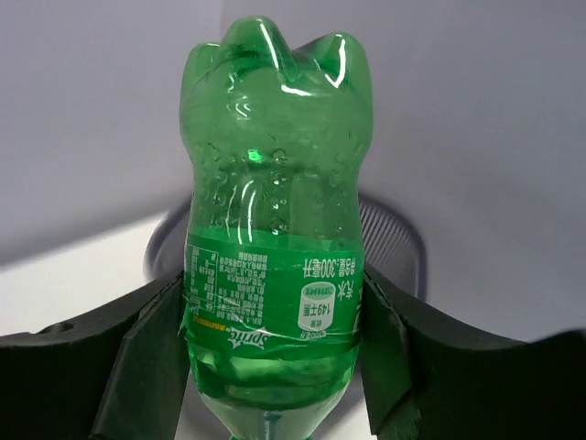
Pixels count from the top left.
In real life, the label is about 5.3 cm long.
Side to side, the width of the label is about 3.0 cm.
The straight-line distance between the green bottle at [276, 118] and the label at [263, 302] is 5.2 cm.
